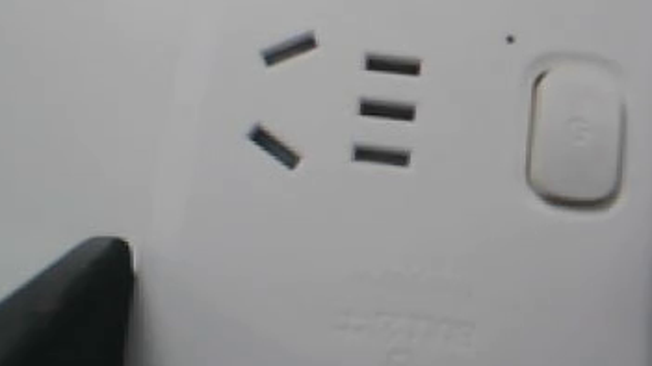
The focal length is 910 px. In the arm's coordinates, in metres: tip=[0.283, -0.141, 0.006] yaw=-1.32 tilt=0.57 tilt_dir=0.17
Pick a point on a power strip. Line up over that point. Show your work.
Power strip: at (402, 301)
Going straight down, the gripper lands at: (411, 336)
Gap right in the image ≈ -0.002 m
Gap up in the image ≈ 0.005 m
Image right, in the arm's axes = (cos(yaw), sin(yaw)) = (cos(-1.32), sin(-1.32)) = (0.248, -0.969)
Image up, in the arm's axes = (-sin(yaw), cos(yaw)) = (0.969, 0.248)
Move = gap right * image right + gap up * image up = -0.002 * (0.248, -0.969) + 0.005 * (0.969, 0.248) = (0.004, 0.003) m
New position = tip + move = (0.283, -0.141) + (0.004, 0.003) = (0.287, -0.138) m
Length of the move = sqrt(0.004^2 + 0.003^2) = 0.005 m
Lined up already (within 0.02 m)? 0.005 < 0.02, so yes
